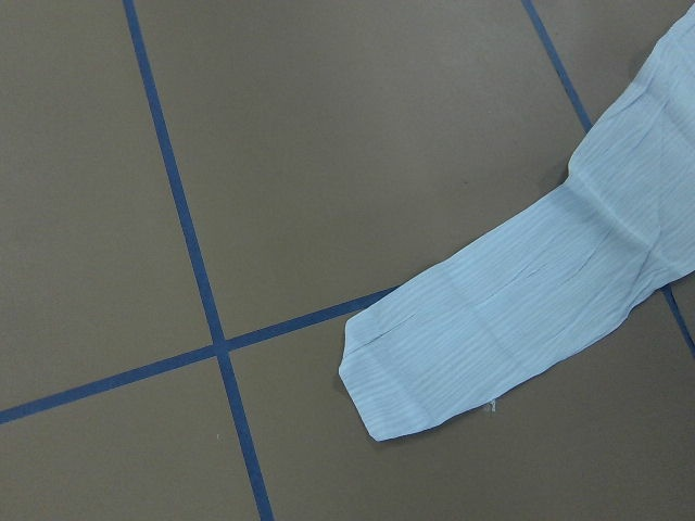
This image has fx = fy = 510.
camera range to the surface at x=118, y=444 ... 39.8 centimeters
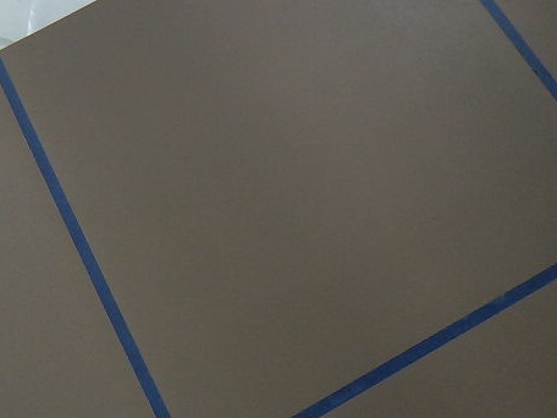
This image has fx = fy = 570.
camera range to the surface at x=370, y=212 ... 45.7 centimeters
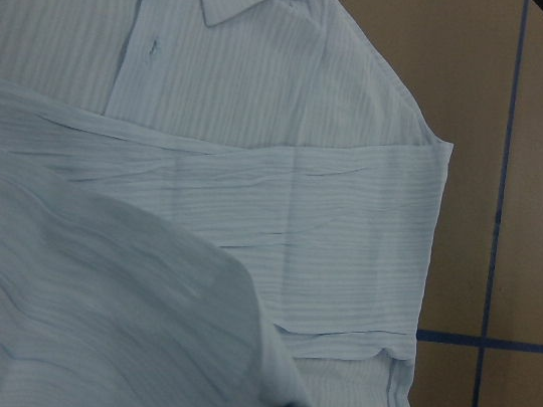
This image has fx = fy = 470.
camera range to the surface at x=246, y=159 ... 30.4 centimeters
